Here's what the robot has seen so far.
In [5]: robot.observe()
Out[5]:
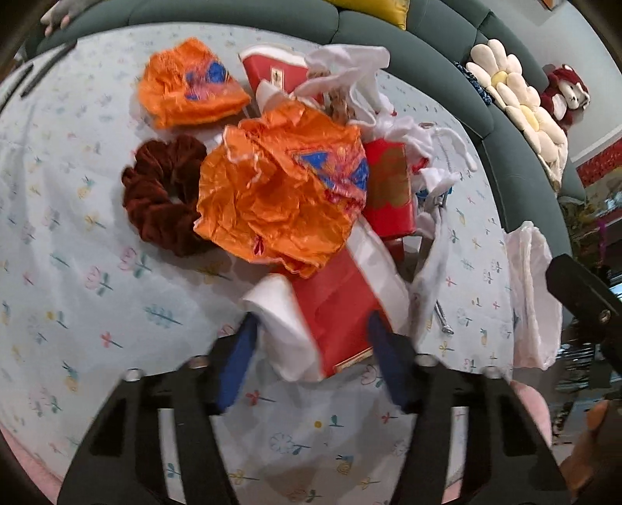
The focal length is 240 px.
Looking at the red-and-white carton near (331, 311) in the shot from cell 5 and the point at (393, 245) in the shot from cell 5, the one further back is the point at (393, 245) in the shot from cell 5.
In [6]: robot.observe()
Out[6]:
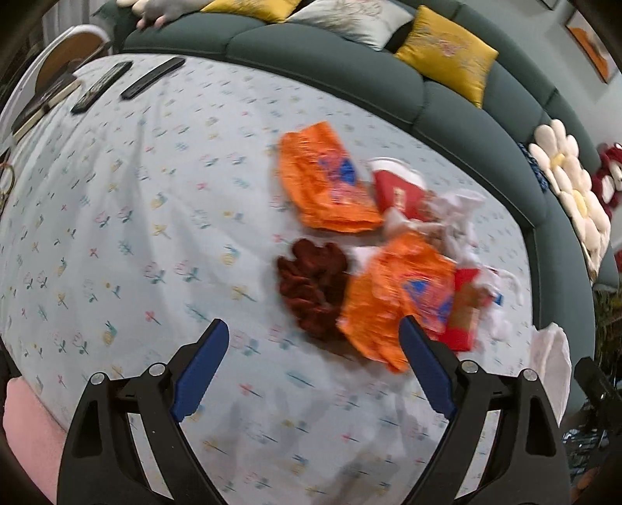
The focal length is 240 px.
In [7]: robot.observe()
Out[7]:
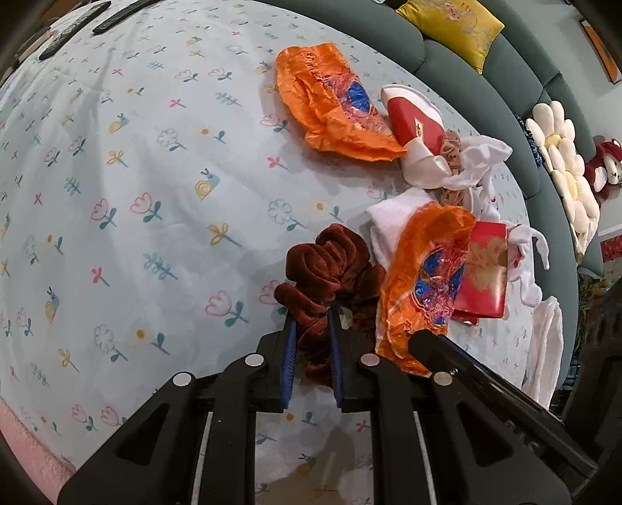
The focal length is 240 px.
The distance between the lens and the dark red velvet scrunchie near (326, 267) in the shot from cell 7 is 12 centimetres.
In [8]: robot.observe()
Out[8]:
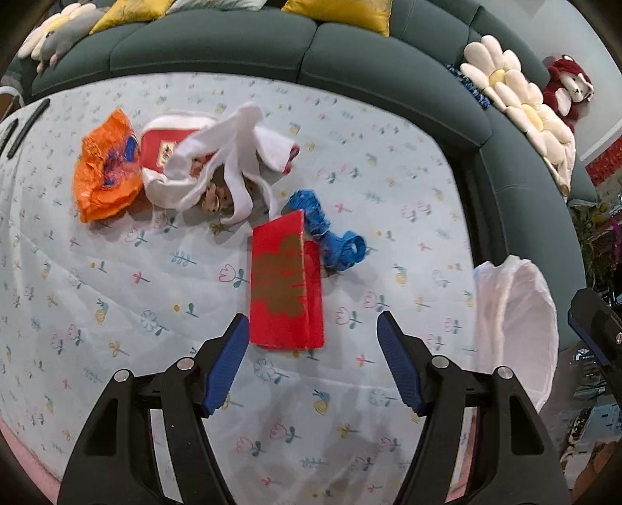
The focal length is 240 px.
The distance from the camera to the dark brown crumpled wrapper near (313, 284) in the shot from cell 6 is 19 centimetres.
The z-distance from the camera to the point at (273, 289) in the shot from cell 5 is 10 centimetres.
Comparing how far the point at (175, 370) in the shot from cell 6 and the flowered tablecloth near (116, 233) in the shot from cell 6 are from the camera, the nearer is the point at (175, 370) in the shot from cell 6.
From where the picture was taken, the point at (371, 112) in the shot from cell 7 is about 18 centimetres away.
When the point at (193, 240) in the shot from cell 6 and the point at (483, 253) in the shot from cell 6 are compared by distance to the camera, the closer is the point at (193, 240) in the shot from cell 6.
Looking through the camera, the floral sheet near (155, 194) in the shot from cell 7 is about 12 centimetres away.
